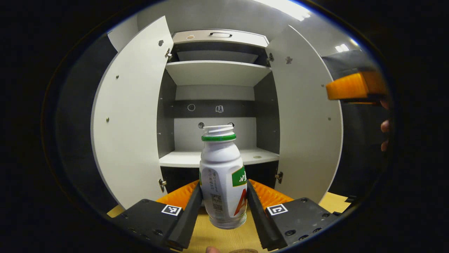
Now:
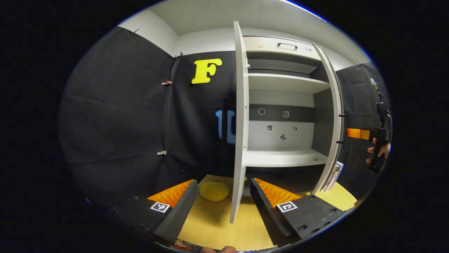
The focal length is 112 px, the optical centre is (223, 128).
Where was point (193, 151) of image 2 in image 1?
hidden
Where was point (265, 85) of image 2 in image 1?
[194, 77]
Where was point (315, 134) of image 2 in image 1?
[258, 130]
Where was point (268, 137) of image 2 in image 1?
[199, 136]
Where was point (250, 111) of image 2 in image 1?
[178, 108]
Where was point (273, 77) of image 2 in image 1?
[197, 65]
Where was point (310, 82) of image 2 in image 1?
[243, 66]
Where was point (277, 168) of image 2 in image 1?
hidden
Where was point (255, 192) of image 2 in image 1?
on the gripper
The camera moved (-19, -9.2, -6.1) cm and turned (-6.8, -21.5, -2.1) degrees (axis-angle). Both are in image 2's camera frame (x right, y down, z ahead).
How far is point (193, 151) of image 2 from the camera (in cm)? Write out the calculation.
Match in image 1: hidden, so can't triangulate
Estimated depth ≈ 97.0 cm
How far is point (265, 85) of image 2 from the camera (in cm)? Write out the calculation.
Match in image 1: (194, 77)
Lens distortion: too large to triangulate
Estimated depth ≈ 57.4 cm
